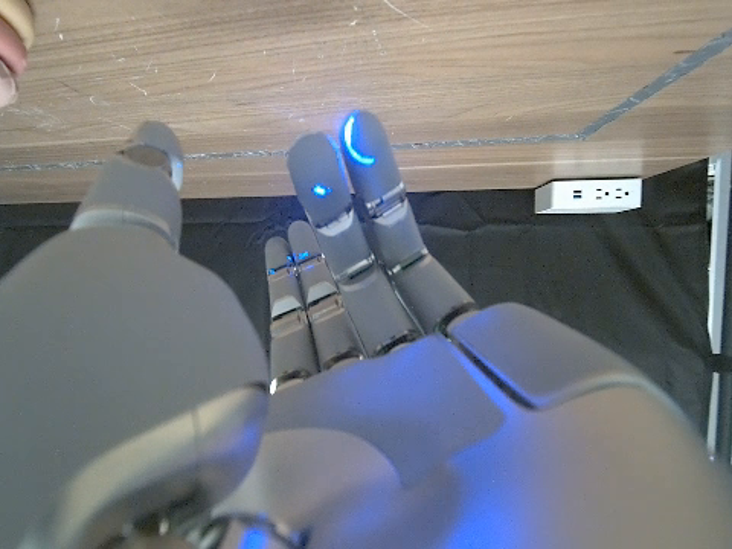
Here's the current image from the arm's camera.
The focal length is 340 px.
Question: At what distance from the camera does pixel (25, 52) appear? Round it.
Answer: It's about 7 inches away.

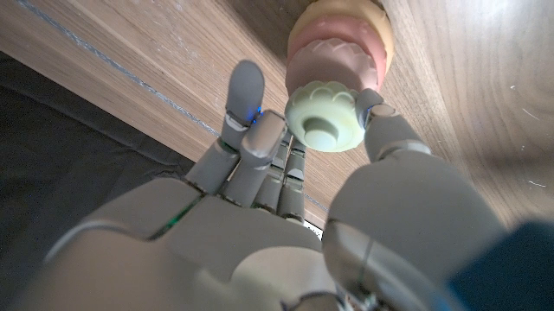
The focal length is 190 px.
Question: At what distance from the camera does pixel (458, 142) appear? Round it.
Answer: It's about 9 inches away.

